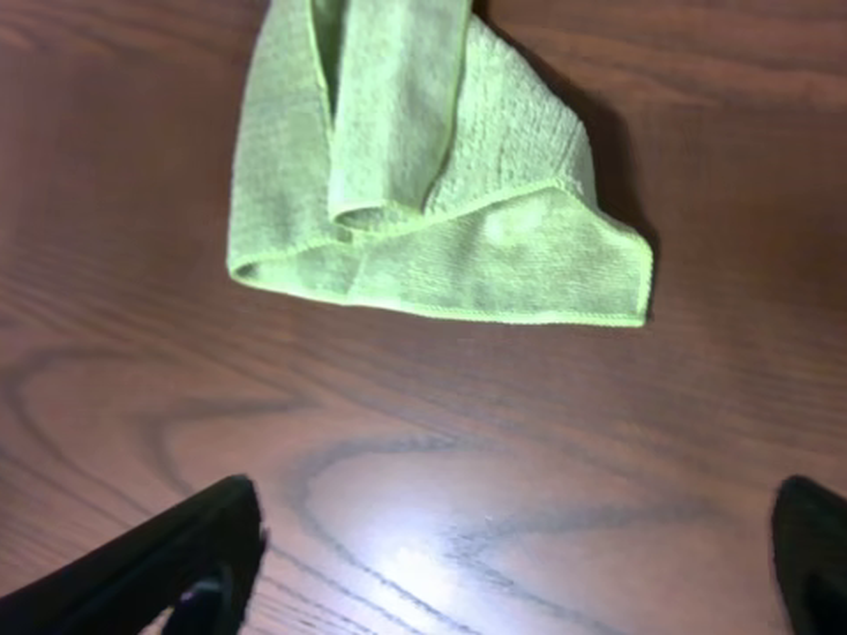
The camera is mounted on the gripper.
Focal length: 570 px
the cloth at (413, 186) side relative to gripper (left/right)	left
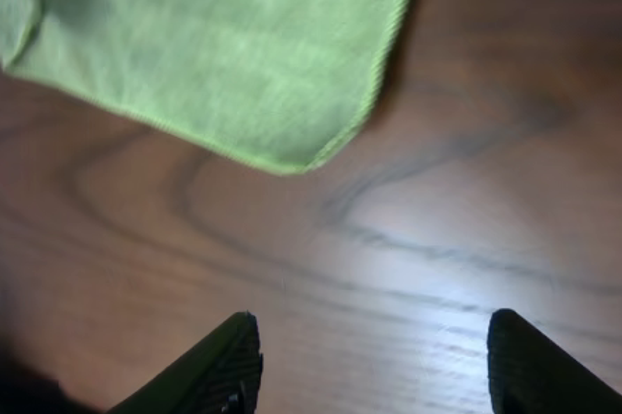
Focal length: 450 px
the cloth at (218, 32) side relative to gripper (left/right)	left
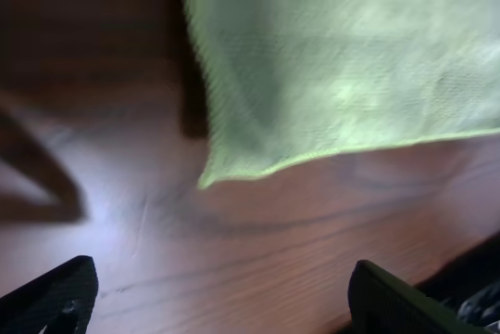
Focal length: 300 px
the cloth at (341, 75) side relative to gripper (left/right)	right
